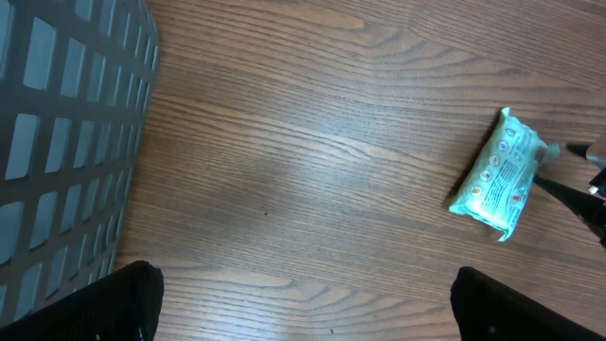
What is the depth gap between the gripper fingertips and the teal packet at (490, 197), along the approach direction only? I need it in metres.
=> 0.207
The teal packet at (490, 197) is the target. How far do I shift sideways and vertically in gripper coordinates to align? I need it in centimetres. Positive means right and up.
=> (+19.6, -9.4)
